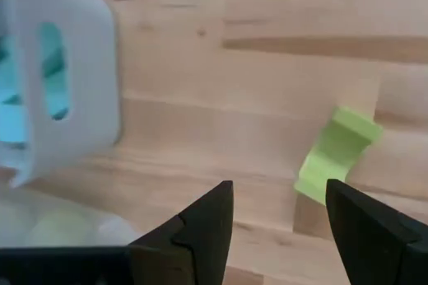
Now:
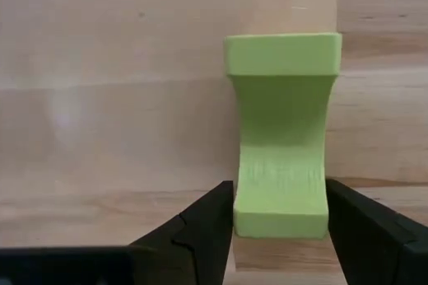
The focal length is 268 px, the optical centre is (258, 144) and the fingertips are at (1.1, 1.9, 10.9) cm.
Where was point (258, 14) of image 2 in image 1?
[342, 94]
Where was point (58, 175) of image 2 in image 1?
[207, 154]
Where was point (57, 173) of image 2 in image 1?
[207, 153]
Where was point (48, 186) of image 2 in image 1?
[198, 159]
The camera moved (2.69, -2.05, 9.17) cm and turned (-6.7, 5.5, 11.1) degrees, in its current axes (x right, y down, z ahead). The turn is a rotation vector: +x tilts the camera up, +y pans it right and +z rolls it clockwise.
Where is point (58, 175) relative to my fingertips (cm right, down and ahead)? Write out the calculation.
Match in image 1: (207, 154)
Lens distortion: small
With the camera's turn undone = (207, 154) rotated by (6.7, -5.5, -11.1) degrees = (180, 135)
Shift in x = 180 - 58 = 122 px
Pixels from centre = 180 - 258 = -78 px
Depth = (focal length * move right - pixels from centre * move ahead) / shift = (268 * 2.69 - (-78) * 9.17) / 122 = (720.92 - (-715.26)) / 122 = 1436.18 / 122 = 11.8 cm
Right of the camera = (x - centre x) * depth / focal length = (58 - 258) * 11.8 / 268 = -8.8 cm
Down from the camera = (y - centre y) * depth / focal length = (175 - 144) * 11.8 / 268 = 1.4 cm
Offset = (right, down, depth) - fingertips = (-8.8, 1.4, 11.8) - (1.1, 1.9, 10.9) = (-9.9, -0.5, 0.9) cm
Would closing now pinch that exact spot? no
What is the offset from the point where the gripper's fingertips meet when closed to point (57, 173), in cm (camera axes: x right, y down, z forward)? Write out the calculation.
Match in image 1: (207, 153)
Lens distortion: small
With the camera's turn undone = (207, 153) rotated by (6.7, -5.5, -11.1) degrees = (180, 134)
Shift in x = 180 - 57 = 123 px
Pixels from centre = 180 - 258 = -78 px
Depth = (focal length * move right - pixels from centre * move ahead) / shift = (268 * 2.69 - (-78) * 9.17) / 123 = (720.92 - (-715.26)) / 123 = 1436.18 / 123 = 11.7 cm
Right of the camera = (x - centre x) * depth / focal length = (57 - 258) * 11.7 / 268 = -8.8 cm
Down from the camera = (y - centre y) * depth / focal length = (173 - 144) * 11.7 / 268 = 1.3 cm
Offset = (right, down, depth) - fingertips = (-8.8, 1.3, 11.7) - (1.1, 1.9, 10.9) = (-9.9, -0.6, 0.8) cm
Would closing now pinch that exact spot? no
